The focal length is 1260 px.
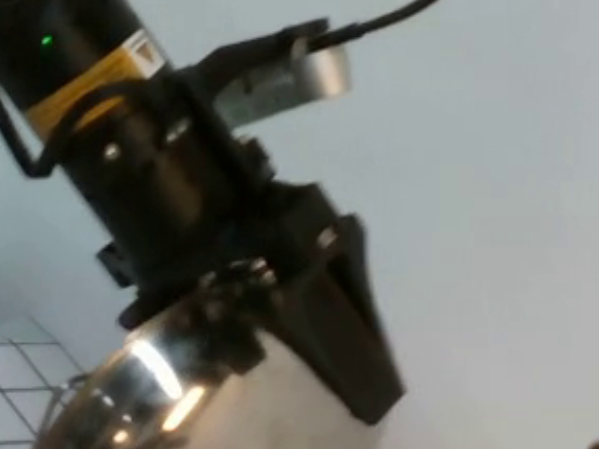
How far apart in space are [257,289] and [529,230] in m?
0.266

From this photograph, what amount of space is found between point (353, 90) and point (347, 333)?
307mm

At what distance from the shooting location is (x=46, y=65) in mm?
399

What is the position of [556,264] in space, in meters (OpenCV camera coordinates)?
(0.124, 0.019, 0.634)

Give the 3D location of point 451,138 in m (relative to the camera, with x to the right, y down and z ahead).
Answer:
(0.079, -0.045, 0.669)

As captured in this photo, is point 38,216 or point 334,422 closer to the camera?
point 334,422

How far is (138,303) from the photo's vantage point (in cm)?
43.7

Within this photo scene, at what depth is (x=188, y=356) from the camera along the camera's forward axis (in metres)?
0.419

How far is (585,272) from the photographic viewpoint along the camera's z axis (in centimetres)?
62.5

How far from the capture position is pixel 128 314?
0.443 meters

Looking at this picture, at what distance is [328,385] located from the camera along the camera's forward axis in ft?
1.404

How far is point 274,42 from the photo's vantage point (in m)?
0.479

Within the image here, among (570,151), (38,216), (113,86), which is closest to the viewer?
(113,86)

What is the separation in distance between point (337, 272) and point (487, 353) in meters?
0.257

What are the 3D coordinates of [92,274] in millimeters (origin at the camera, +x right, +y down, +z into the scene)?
(-139, 34, 847)

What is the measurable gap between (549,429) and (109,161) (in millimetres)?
316

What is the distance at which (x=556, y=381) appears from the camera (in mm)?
635

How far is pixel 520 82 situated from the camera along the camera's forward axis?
25.39 inches

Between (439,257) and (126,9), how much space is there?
307mm

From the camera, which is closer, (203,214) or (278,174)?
(203,214)

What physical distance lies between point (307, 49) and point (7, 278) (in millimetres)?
480

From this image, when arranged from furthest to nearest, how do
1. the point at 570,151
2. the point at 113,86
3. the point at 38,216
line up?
the point at 38,216 > the point at 570,151 > the point at 113,86

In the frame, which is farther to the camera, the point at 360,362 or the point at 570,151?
the point at 570,151
